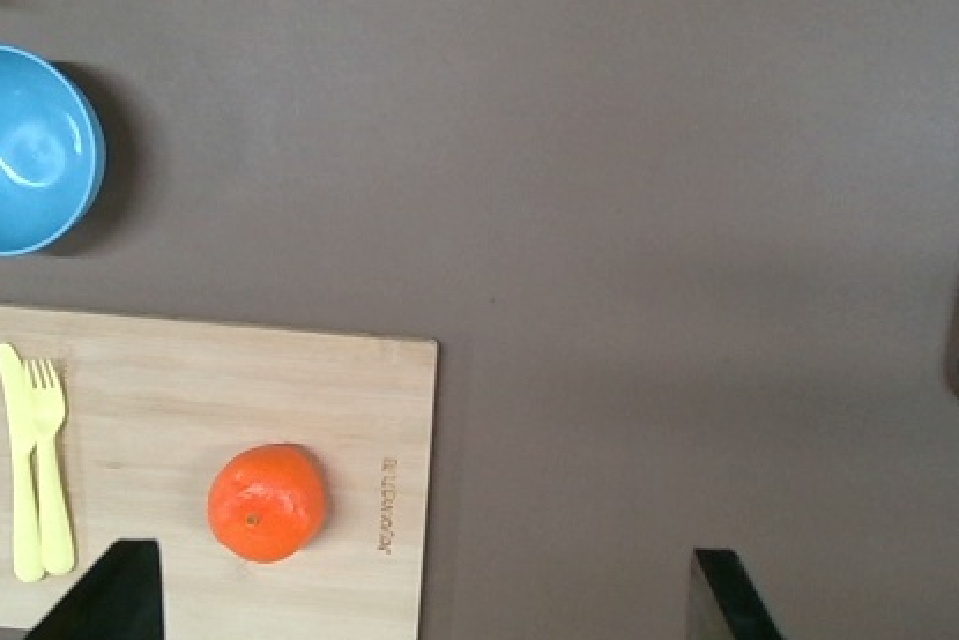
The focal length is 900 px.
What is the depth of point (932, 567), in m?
0.630
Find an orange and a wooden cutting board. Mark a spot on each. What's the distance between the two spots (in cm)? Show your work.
Orange: pixel (269, 497), depth: about 57.6 cm
Wooden cutting board: pixel (169, 398), depth: about 62.6 cm
Offset across the image: about 9.9 cm
Depth offset = 62.6 - 57.6 = 5.0 cm
Distance = sqrt(offset across the image^2 + depth offset^2) = sqrt(9.9^2 + 5.0^2) = 11.1 cm
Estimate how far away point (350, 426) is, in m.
0.623
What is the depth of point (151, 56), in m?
0.614
